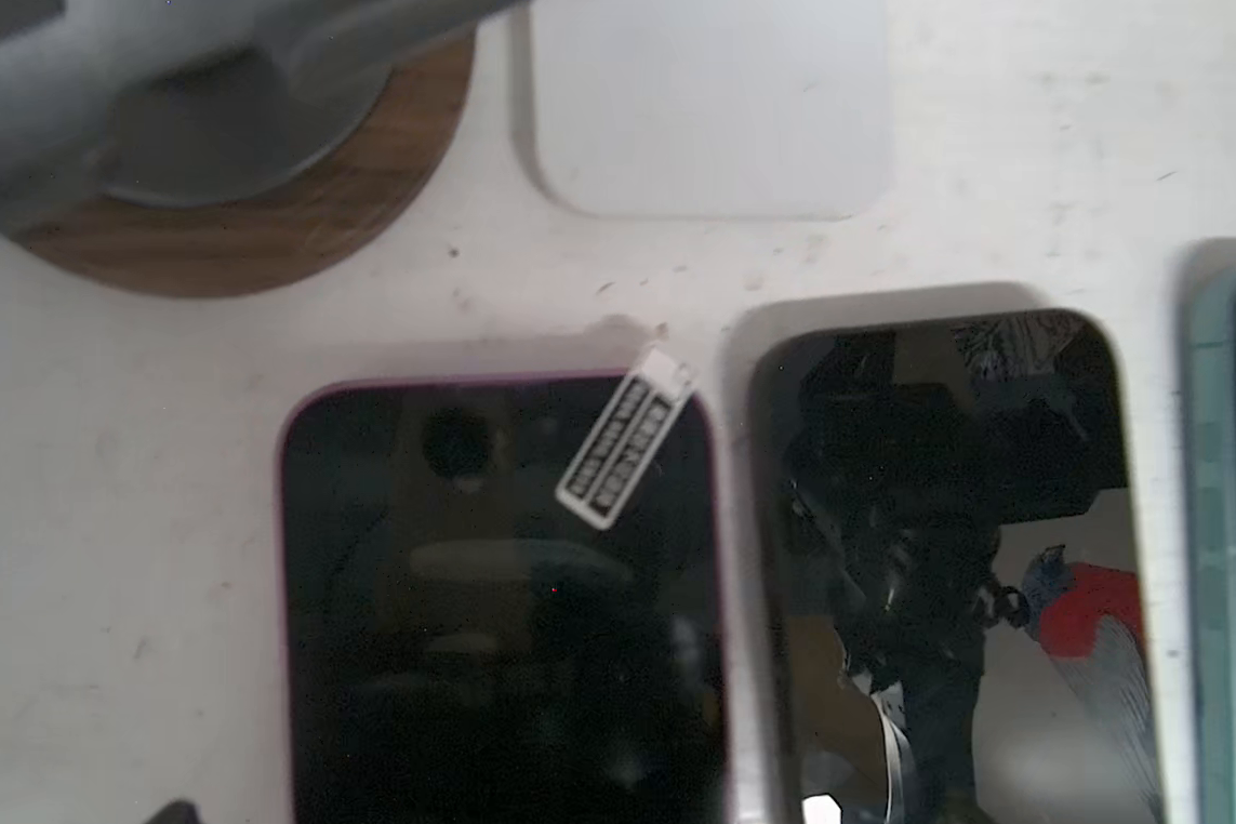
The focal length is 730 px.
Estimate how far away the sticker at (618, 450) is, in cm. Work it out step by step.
Actual size ≈ 2.9 cm
Endpoints: (577, 515), (676, 360)
Size in the image = √((676 - 577)² + (515 - 360)²) = 184 px
Depth = focal length · actual size / size in the image = 730 · 2.9 / 184 = 11.5 cm
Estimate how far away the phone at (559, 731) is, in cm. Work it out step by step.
Actual size ≈ 6.9 cm
Endpoints: (292, 741), (725, 725)
Size in the image = √((725 - 292)² + (741 - 725)²) = 433 px
Depth = focal length · actual size / size in the image = 730 · 6.9 / 433 = 11.6 cm
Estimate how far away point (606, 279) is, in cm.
13.2
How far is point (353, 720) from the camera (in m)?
0.11
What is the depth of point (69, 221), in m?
0.11
